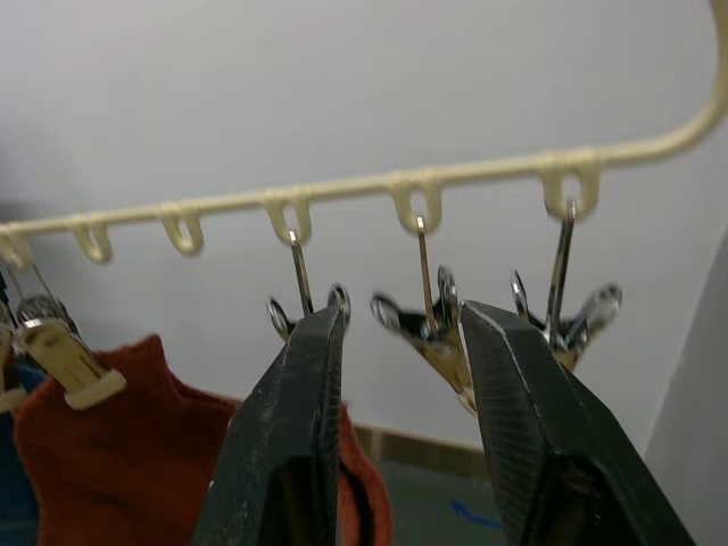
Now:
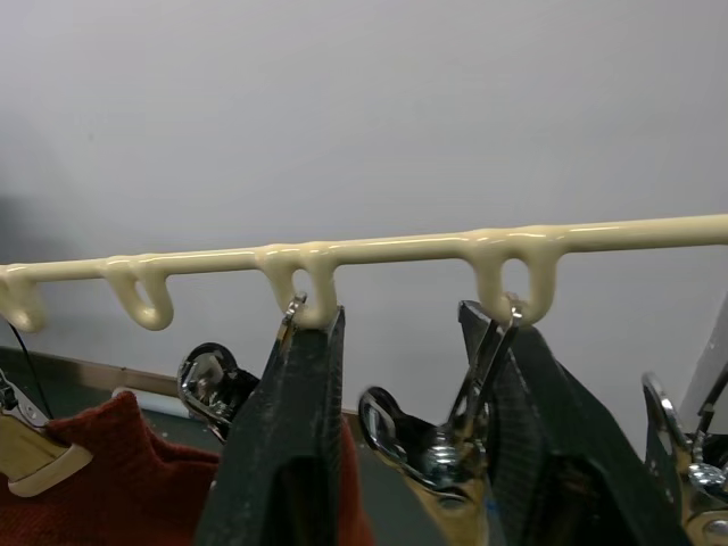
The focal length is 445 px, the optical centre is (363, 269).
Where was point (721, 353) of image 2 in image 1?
[693, 370]
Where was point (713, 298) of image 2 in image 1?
[685, 317]
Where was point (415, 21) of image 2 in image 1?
[408, 51]
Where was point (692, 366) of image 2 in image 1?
[667, 384]
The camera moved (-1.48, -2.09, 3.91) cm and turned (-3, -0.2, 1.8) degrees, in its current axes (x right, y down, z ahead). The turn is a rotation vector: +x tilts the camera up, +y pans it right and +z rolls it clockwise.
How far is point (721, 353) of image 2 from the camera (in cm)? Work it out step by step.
Same point in image 1: (693, 370)
Lens distortion: too large to triangulate
Estimated depth ~ 72.9 cm
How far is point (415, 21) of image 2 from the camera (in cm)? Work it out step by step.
Same point in image 1: (408, 51)
Lens distortion: small
Corrected for the turn = (408, 51) rotated by (3, 0.2, -1.8) degrees = (403, 20)
Parallax in x = 403 - 415 = -12 px
Pixels from centre = 403 - 363 = 40 px
Depth = (focal length * move right - pixels from centre * move ahead) / parallax = (445 * (-1.48) - 40 * 3.91) / (-12) = (-658.6 - 156.4) / (-12) = -815 / (-12) = 67.9 cm
